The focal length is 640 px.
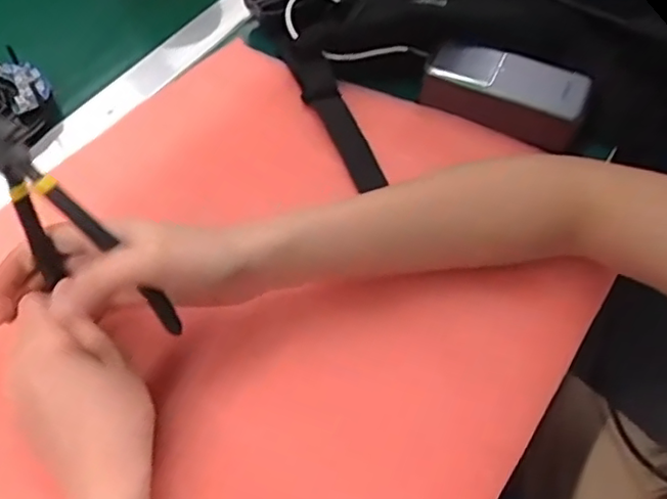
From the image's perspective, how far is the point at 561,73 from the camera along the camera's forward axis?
19.72 inches

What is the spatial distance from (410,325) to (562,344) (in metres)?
0.097

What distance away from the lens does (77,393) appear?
1.071 ft

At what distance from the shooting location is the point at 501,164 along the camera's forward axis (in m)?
0.405

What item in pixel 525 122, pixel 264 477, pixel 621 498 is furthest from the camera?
pixel 621 498

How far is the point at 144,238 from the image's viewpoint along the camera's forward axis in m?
0.339

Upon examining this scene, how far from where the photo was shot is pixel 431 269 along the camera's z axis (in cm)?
41.6

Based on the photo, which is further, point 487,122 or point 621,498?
point 621,498

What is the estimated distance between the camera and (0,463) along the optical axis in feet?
1.147

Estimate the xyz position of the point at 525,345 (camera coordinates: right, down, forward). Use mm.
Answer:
(124, 62, 413)

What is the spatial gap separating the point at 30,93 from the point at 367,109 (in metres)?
0.274

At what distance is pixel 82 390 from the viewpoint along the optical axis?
32.7 cm

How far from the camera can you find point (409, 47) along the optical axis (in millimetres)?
534

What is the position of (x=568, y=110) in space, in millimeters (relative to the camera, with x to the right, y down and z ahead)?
(180, -106, 488)

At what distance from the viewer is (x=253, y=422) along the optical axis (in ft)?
1.268

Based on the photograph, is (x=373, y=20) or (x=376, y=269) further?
(x=373, y=20)

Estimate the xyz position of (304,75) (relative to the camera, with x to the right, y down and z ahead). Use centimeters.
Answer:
(-2.5, -15.0, 54.9)

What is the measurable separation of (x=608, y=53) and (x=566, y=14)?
5.0 cm

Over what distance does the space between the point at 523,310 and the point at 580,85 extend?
0.628 feet

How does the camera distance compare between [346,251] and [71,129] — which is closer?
[346,251]

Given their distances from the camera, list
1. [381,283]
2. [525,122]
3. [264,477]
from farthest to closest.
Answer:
[525,122]
[381,283]
[264,477]

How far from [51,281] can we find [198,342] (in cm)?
9.4

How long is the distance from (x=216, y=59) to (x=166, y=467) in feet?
1.076
